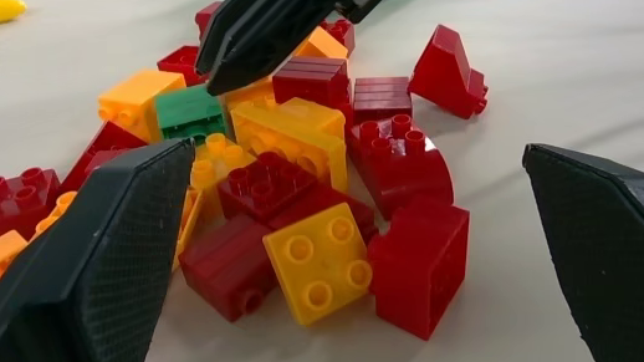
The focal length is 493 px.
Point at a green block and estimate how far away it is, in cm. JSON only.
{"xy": [188, 109], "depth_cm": 25.6}
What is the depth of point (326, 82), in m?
0.253
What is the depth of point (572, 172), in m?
0.085
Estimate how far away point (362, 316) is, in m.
0.180
